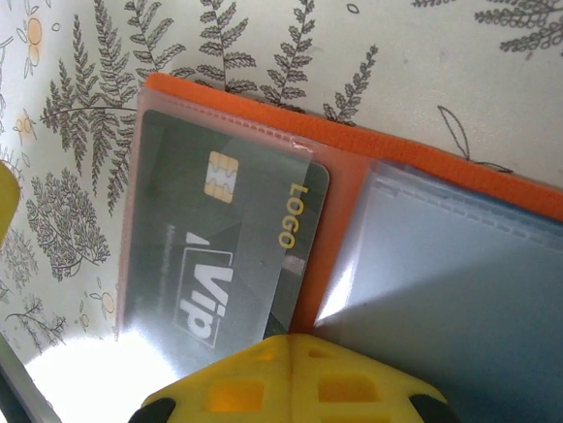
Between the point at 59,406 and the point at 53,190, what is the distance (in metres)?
0.13

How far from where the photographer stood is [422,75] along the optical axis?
75 mm

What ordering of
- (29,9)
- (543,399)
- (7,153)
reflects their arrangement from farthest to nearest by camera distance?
(7,153), (29,9), (543,399)

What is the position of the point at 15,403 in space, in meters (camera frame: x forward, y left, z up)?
(0.253, 0.177, -0.128)

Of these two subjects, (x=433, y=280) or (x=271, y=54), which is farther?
(x=271, y=54)

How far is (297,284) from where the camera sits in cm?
8.8

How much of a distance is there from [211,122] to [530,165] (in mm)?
70

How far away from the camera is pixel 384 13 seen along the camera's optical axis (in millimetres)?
77

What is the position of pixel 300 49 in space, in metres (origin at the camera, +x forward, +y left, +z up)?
(0.090, -0.005, 0.039)

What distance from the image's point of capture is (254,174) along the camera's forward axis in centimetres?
9.0

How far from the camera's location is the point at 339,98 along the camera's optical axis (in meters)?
0.09

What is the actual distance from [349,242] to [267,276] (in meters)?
0.02

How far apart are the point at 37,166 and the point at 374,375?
184 mm

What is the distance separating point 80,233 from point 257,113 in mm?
117

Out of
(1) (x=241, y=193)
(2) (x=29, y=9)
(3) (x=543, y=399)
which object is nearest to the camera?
(3) (x=543, y=399)

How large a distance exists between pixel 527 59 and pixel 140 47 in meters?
0.11

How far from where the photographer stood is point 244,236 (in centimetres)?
9.4

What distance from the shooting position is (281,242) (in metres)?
0.09

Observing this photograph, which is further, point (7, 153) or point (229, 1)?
point (7, 153)

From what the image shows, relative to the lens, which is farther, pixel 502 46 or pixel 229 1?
pixel 229 1

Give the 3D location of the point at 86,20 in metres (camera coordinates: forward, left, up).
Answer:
(0.140, 0.073, 0.071)

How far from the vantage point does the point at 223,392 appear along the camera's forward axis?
0.07m

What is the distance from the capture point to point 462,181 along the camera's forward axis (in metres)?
0.07
